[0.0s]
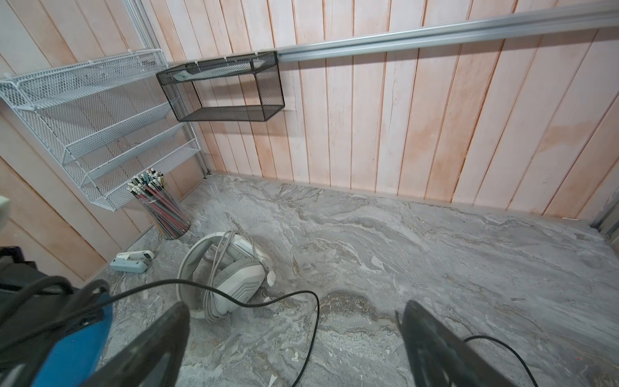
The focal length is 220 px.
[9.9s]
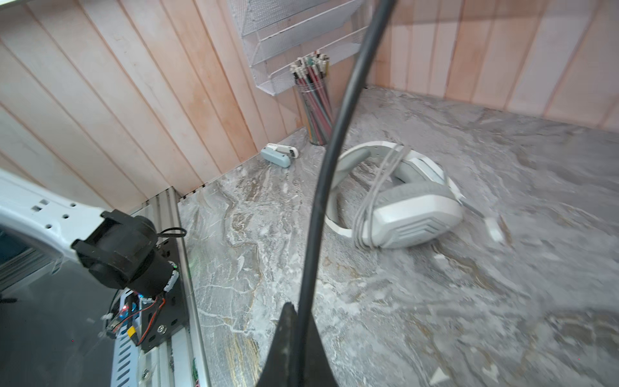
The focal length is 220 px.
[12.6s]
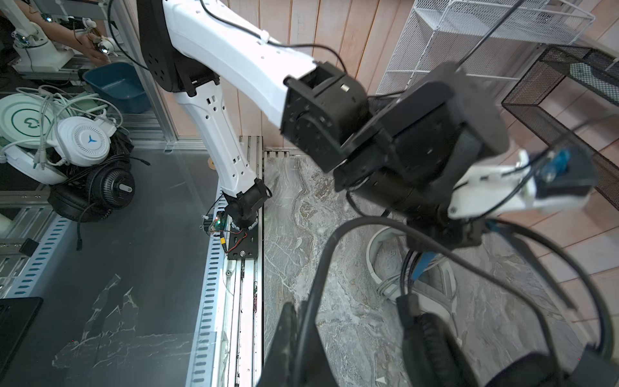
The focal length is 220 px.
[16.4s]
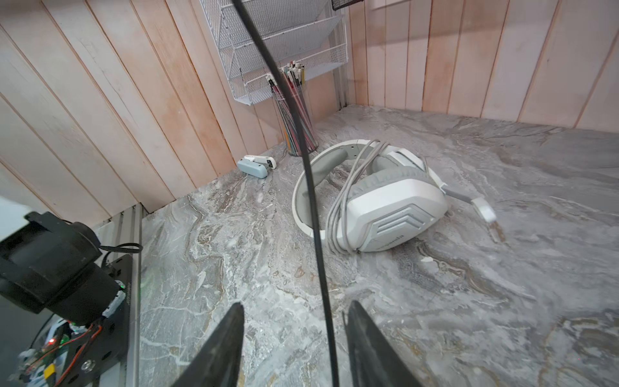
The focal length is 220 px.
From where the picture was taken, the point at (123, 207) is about fifty-eight centimetres away.
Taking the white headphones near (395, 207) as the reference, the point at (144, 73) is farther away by thirty centimetres.
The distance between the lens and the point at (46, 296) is twenty-four centimetres.
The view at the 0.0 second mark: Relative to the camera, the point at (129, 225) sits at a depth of seventy-four centimetres.
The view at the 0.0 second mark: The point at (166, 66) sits sixty-three centimetres from the camera.
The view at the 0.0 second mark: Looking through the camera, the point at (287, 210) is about sixty-six centimetres away.
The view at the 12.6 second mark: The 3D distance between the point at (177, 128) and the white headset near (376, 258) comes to seventy centimetres.
